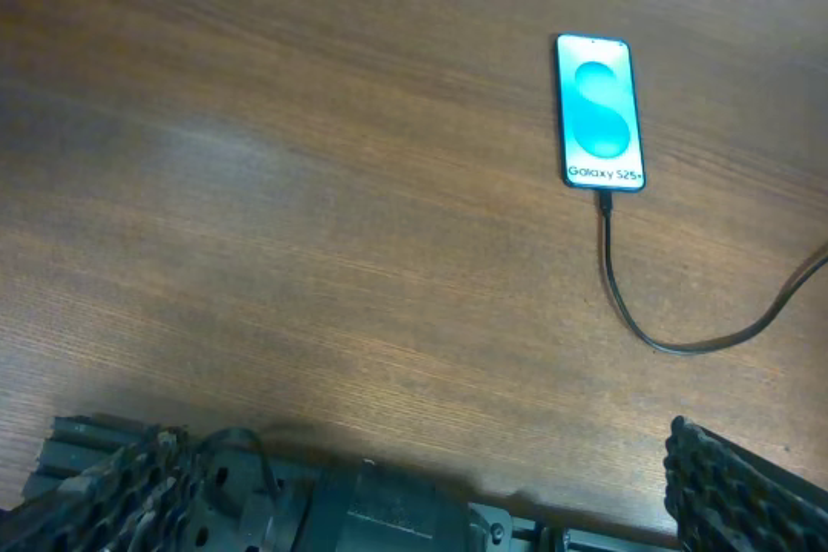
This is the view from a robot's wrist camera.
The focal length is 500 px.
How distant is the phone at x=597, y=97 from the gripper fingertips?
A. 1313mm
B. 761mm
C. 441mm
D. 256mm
C. 441mm

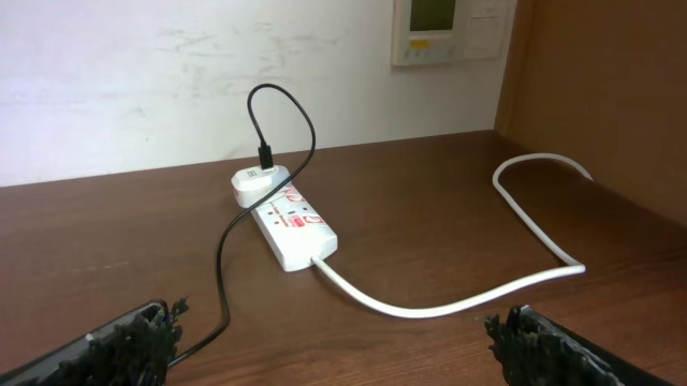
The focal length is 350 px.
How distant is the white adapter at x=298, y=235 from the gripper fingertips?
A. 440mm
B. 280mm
B. 280mm

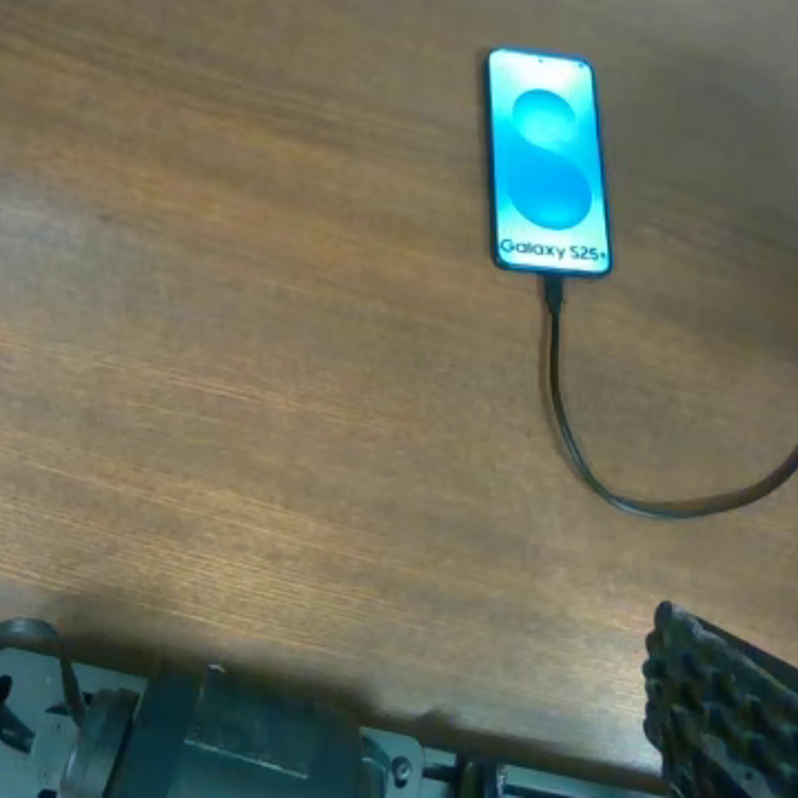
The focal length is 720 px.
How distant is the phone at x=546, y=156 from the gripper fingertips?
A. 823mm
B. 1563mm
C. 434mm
C. 434mm

